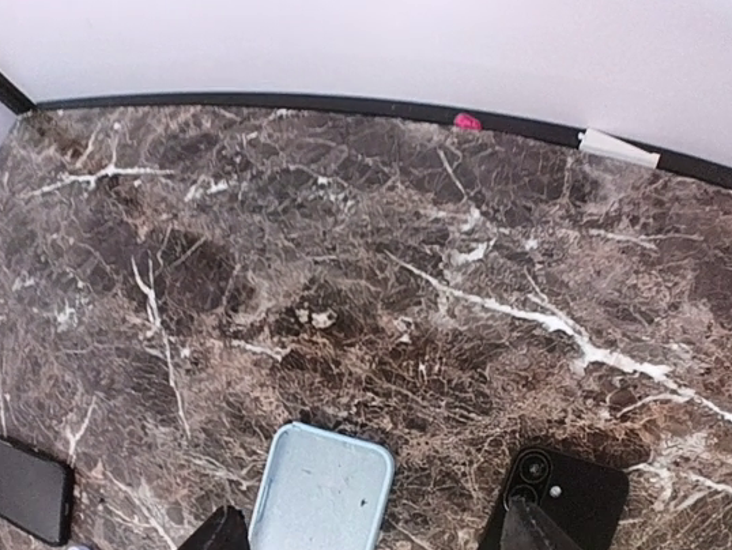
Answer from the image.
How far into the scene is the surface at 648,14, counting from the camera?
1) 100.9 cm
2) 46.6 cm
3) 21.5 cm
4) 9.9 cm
3

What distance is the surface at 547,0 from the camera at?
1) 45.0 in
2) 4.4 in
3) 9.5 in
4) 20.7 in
3

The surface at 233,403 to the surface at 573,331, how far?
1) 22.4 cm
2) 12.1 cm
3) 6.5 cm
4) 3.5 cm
1

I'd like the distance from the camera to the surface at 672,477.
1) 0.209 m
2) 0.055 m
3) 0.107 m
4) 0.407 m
1

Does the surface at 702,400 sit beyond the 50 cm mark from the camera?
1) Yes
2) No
2

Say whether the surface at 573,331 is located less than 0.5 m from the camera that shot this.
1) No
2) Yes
2

